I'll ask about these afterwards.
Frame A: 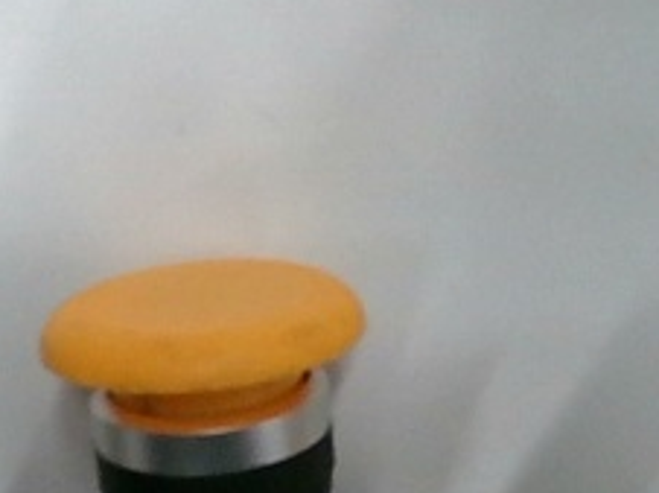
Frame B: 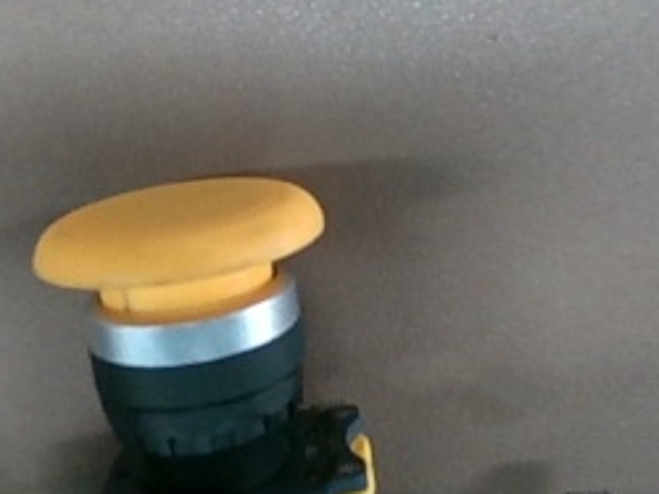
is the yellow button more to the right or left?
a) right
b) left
b
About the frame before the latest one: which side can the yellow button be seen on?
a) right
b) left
b
